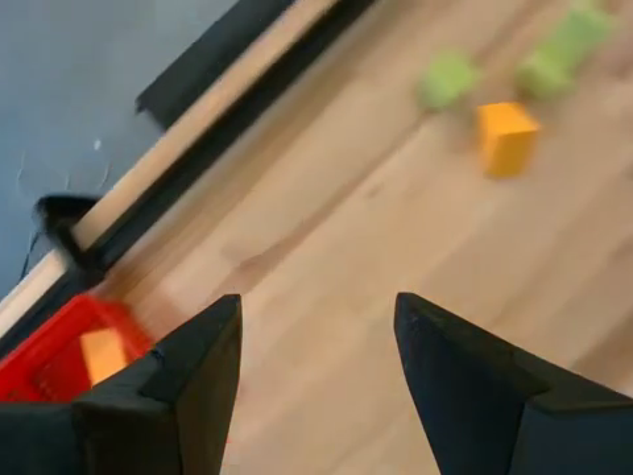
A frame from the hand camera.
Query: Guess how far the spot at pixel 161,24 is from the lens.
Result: 1.17 meters
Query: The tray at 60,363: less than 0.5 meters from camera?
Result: yes
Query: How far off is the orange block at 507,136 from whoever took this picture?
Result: 0.32 meters
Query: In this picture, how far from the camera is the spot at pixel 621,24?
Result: 0.35 meters
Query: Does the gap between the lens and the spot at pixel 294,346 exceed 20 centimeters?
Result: yes
